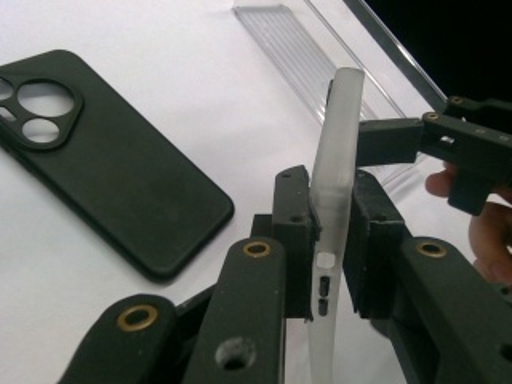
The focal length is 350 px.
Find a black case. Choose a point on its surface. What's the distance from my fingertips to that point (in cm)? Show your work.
Where the fingertips would meet: at (317, 198), depth ≈ 11.2 cm
Black case: at (125, 180), depth ≈ 21.2 cm
Ahead = object depth − fingertip depth = 21.2 − 11.2 = 10.0 cm
Right of the fingertips ≈ -10.8 cm
Down from the fingertips ≈ -0.9 cm
Distance = √(ahead² + right² + down²) = √(10.0² + (-10.8)² + (-0.9)²) = 14.7 cm
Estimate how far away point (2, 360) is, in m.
0.15
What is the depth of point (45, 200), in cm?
19.3
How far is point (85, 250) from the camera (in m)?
0.19
